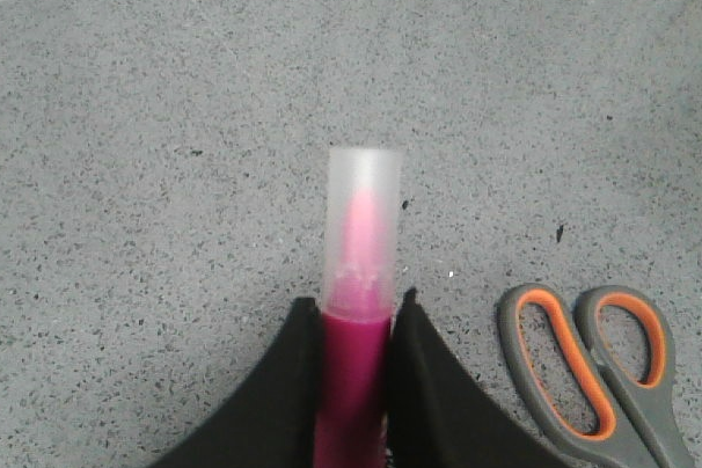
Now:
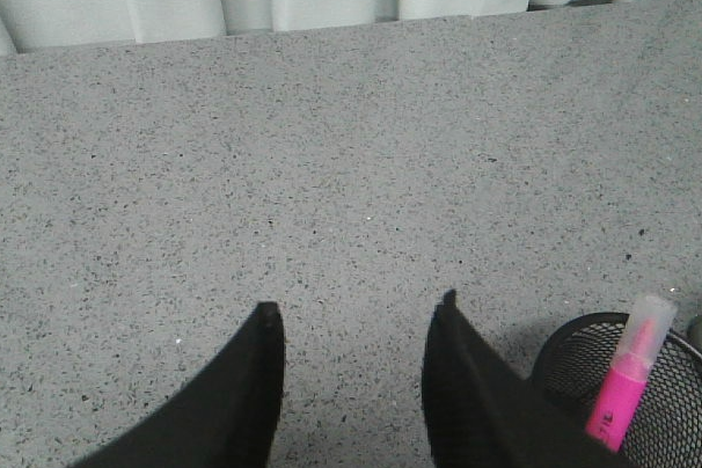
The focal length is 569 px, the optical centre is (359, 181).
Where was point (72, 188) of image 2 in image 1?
out of view
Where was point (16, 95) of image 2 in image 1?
out of view
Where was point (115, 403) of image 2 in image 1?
out of view
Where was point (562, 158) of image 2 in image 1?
[296, 129]
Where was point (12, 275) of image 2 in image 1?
out of view
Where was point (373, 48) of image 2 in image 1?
[17, 30]
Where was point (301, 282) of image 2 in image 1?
out of view
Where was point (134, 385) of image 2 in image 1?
out of view
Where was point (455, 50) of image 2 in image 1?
[145, 13]
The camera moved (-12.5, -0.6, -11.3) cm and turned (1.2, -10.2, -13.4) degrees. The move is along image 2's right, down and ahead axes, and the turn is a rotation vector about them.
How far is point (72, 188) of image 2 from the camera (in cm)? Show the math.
Match in image 1: out of view, so can't triangulate
Depth by eye: about 36.6 cm
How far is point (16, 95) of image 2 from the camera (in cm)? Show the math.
Match in image 1: out of view, so can't triangulate
Depth by eye: about 40.5 cm
